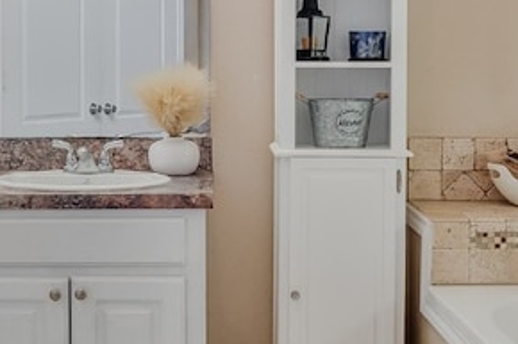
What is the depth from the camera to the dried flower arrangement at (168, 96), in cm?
301.6
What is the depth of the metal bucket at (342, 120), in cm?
292.2
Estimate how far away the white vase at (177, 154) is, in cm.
298.0
